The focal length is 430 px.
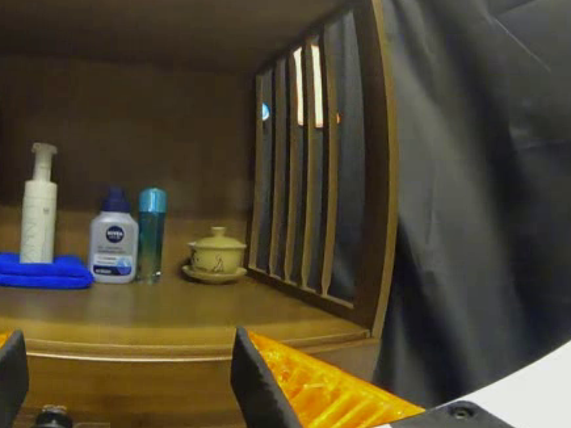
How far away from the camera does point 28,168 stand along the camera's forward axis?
544mm

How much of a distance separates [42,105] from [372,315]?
1.822 feet

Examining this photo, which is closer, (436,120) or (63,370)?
(63,370)

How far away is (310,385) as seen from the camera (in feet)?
0.39

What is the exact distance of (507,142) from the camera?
1028 mm

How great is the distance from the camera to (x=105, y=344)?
11.26 inches

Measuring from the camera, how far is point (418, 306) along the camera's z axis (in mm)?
1131

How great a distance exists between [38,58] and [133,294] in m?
0.44

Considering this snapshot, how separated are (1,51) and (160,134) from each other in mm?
296

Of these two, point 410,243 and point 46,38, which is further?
point 410,243

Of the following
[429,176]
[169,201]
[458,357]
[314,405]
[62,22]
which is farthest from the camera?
[429,176]

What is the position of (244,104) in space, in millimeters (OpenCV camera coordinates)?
(-63, -208, 697)

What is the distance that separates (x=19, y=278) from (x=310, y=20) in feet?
1.61

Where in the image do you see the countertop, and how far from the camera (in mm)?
[79, 314], 348 mm

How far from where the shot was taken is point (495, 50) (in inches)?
41.38

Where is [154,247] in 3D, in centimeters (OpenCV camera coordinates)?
(-17.0, 5.2, 54.6)

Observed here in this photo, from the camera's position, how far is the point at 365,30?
396 mm

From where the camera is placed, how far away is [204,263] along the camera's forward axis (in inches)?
22.37
